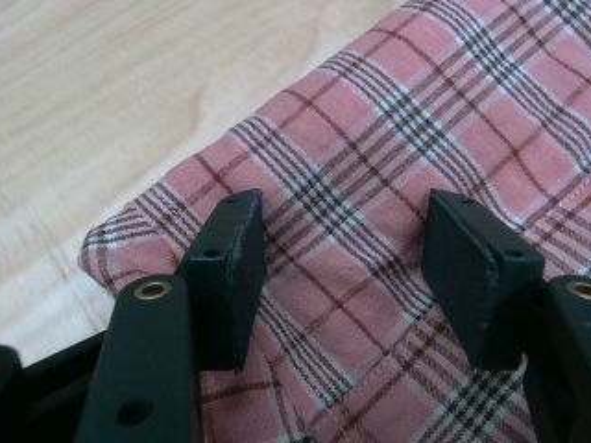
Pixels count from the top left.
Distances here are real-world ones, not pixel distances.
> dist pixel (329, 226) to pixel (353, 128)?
27mm
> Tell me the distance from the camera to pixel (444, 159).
Maybe 104mm.
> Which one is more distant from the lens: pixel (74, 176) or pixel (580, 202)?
That's pixel (74, 176).
